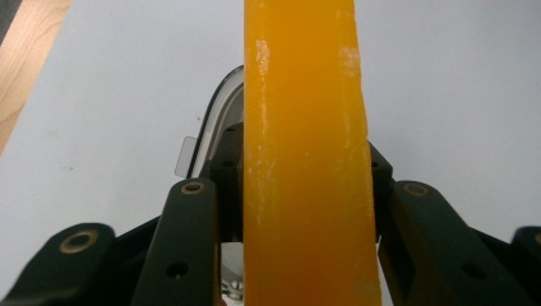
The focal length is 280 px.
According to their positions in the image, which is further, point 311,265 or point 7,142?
point 7,142

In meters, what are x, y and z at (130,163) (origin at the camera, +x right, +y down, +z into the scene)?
(-0.103, 0.008, 0.203)

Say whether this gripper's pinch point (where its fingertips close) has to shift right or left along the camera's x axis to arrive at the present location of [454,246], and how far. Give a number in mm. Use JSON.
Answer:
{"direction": "right", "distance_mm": 34}

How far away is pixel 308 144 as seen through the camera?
0.242 ft

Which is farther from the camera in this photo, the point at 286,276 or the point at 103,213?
the point at 103,213

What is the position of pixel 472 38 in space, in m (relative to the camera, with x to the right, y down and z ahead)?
(0.149, -0.085, 0.203)

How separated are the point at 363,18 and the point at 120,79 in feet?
0.626

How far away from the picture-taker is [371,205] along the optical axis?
0.237 feet

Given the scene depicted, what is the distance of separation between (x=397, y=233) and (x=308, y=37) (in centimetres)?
6.0

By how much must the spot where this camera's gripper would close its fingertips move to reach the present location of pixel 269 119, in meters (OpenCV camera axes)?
(-0.005, -0.005, -0.033)

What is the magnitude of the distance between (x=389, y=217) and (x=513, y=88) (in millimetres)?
197

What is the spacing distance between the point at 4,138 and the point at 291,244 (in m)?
0.276

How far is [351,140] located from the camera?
0.244 ft

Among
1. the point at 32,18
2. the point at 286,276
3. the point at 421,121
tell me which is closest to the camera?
the point at 286,276

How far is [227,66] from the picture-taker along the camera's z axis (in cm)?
21.1

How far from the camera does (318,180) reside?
72 millimetres

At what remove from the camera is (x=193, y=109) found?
0.680ft

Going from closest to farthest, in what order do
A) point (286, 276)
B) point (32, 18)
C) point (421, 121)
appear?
point (286, 276)
point (421, 121)
point (32, 18)

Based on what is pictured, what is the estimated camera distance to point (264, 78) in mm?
77

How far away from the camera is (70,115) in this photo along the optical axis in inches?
8.27

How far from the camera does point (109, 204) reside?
199 millimetres

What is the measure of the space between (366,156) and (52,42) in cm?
28.4

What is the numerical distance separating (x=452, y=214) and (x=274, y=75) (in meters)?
0.057

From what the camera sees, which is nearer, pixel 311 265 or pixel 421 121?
pixel 311 265

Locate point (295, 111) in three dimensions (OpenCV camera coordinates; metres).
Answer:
(0.007, -0.011, 0.075)

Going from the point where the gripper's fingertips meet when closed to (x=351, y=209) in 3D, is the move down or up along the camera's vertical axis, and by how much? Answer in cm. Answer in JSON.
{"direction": "down", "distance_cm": 1.9}

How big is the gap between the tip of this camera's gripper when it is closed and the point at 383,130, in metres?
0.118
